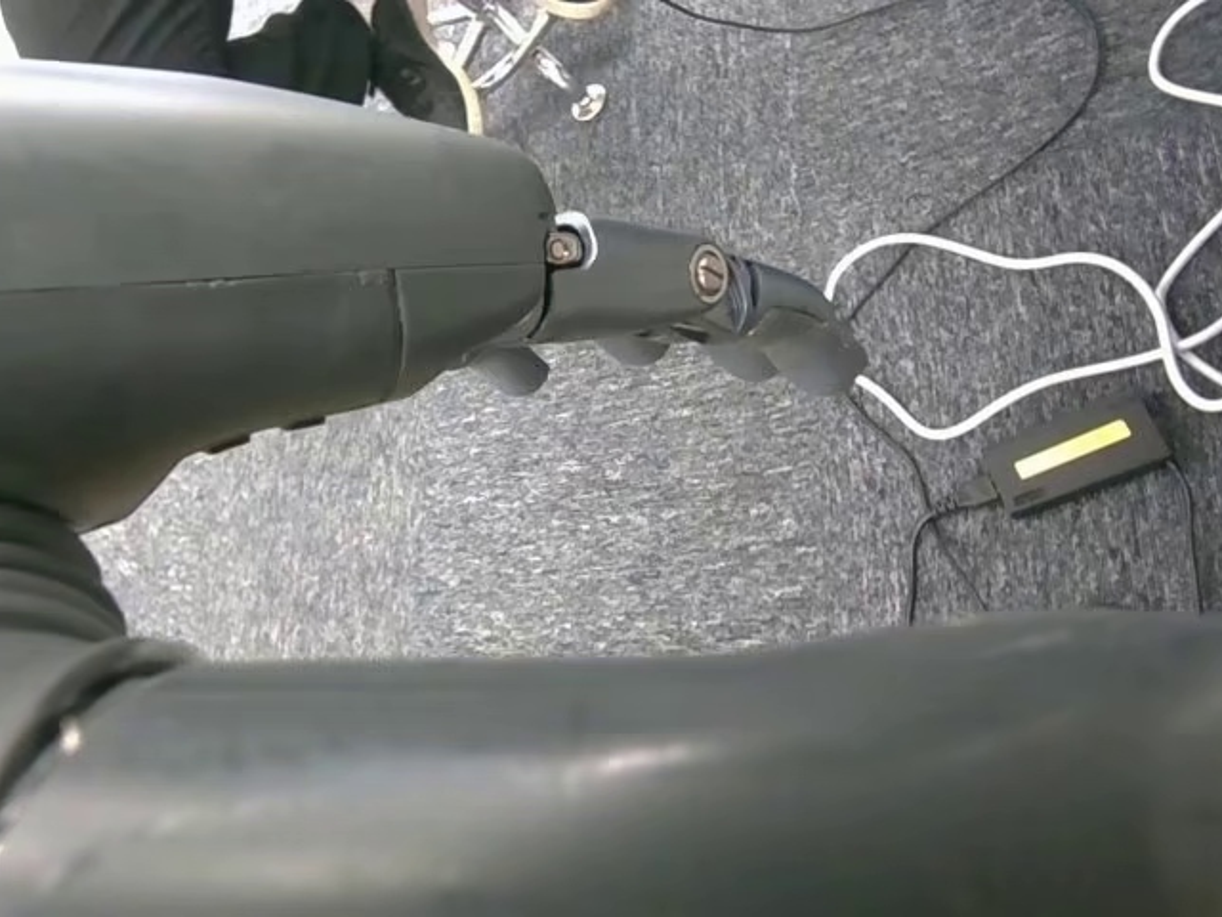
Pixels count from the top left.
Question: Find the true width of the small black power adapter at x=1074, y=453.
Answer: 1.7 in

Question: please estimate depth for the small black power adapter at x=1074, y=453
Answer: 17.4 in

